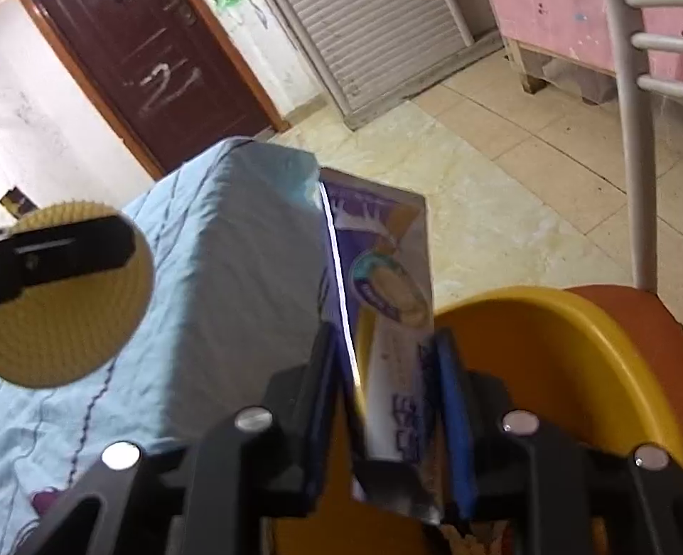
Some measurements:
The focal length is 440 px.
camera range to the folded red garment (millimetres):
No folded red garment in this image
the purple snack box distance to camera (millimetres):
118
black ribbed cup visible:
No
